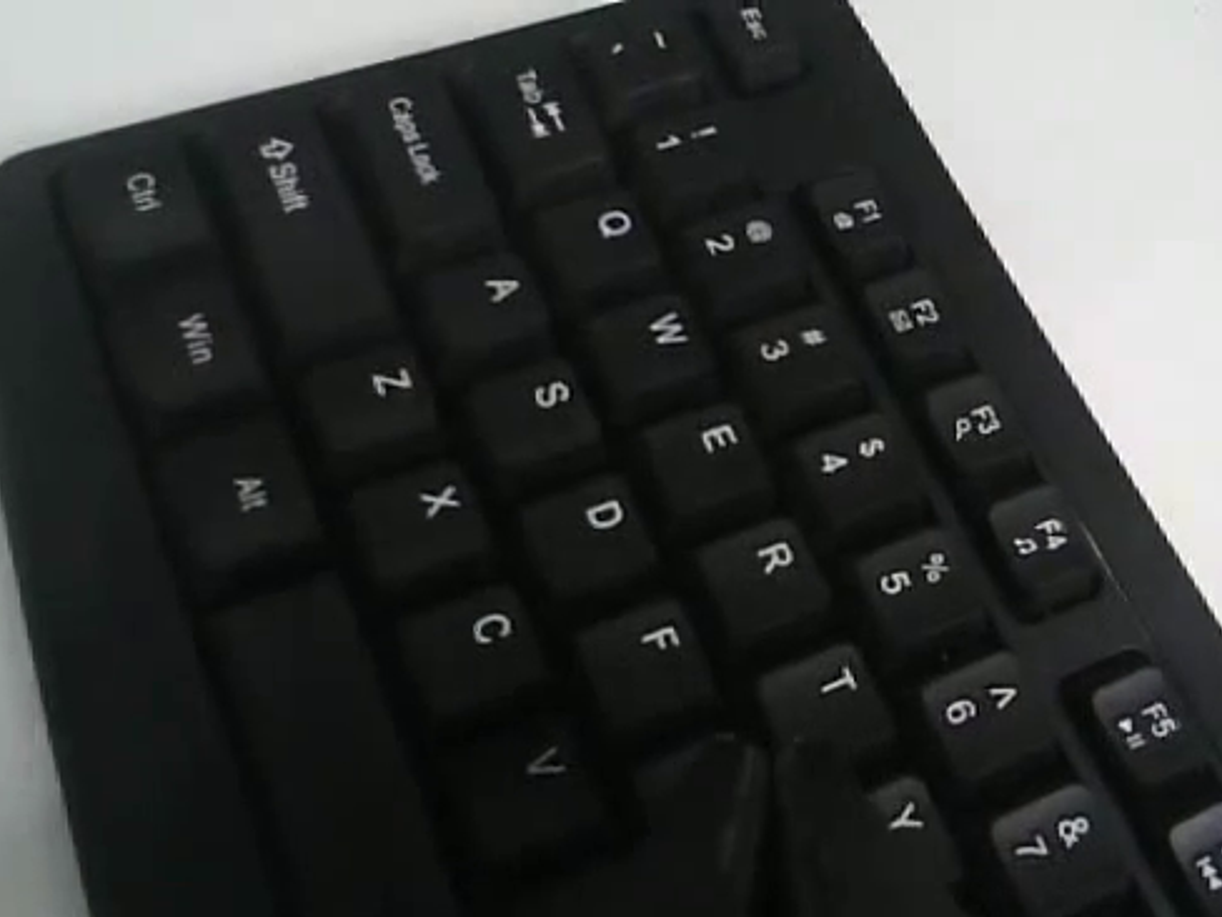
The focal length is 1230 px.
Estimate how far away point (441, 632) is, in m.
0.154
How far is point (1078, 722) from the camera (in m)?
0.162
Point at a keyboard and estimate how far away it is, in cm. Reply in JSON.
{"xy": [512, 414], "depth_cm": 16.6}
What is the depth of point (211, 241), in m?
0.171
